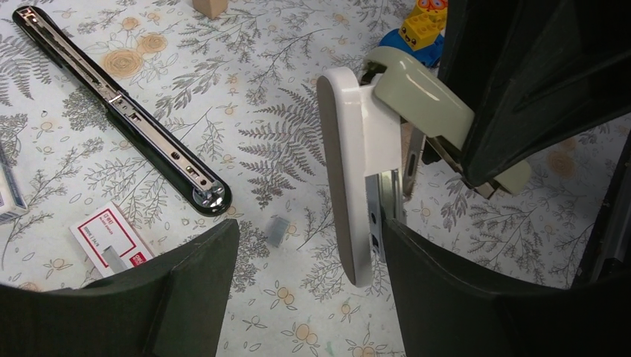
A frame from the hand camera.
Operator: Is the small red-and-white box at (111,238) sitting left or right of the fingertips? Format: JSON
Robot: {"answer": "left"}
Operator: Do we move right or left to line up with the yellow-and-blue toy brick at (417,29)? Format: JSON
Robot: {"answer": "right"}
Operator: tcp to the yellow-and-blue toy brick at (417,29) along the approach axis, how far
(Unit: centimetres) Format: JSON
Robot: {"answer_cm": 28.4}
